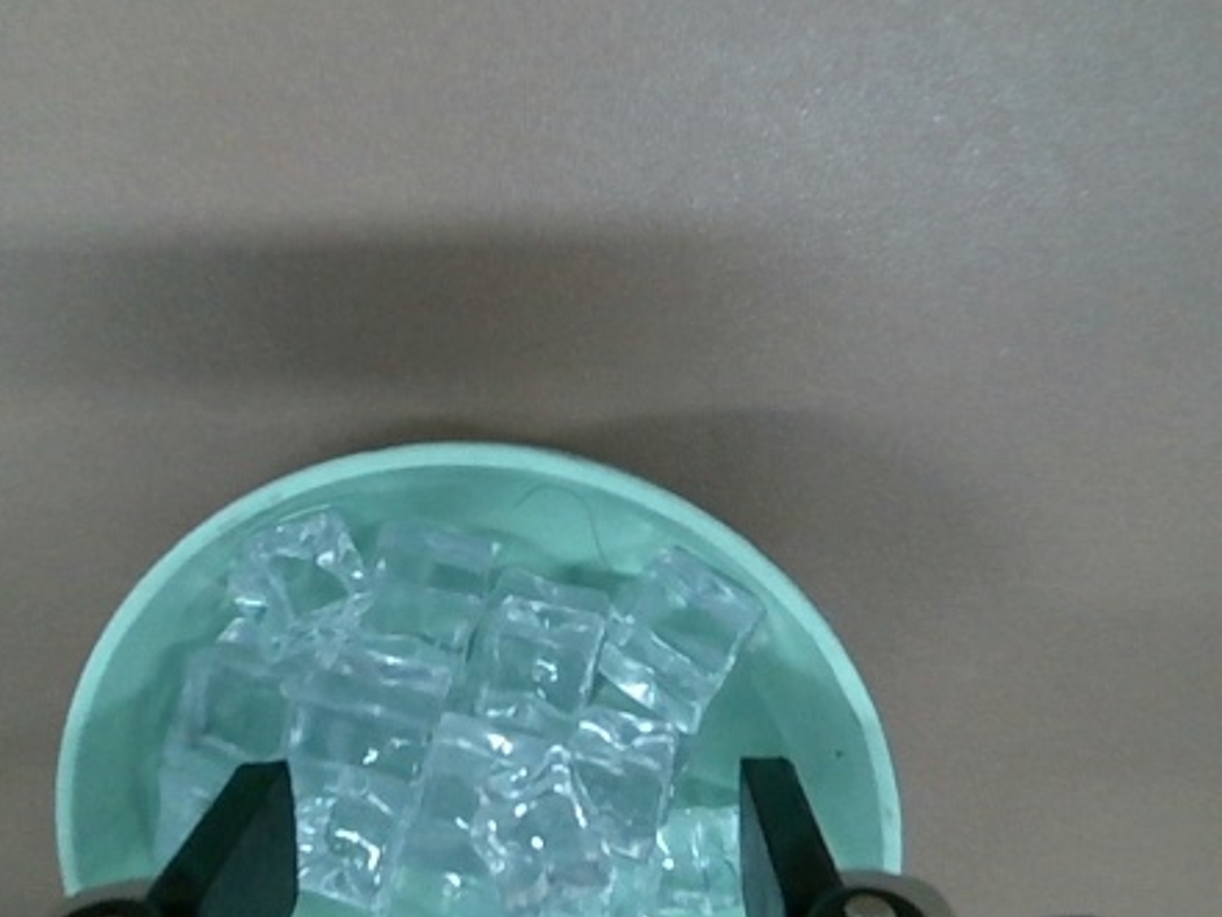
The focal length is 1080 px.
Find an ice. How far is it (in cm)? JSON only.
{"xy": [669, 657], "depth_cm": 19.5}
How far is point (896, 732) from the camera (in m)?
0.22
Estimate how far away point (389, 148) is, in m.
0.20
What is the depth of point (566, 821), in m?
0.20
